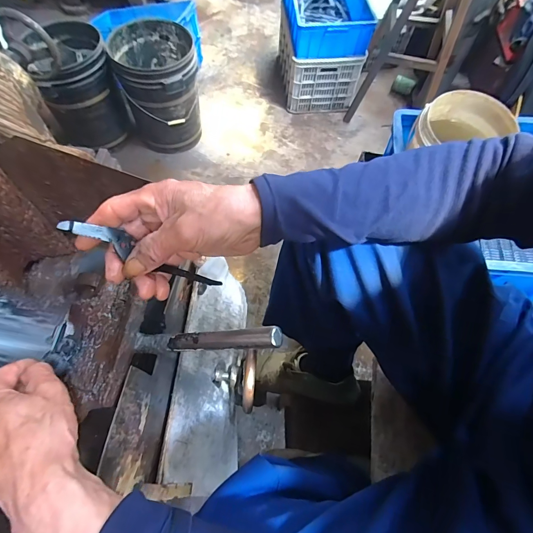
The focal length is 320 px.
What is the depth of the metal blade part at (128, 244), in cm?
29.1
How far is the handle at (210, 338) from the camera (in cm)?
32.2
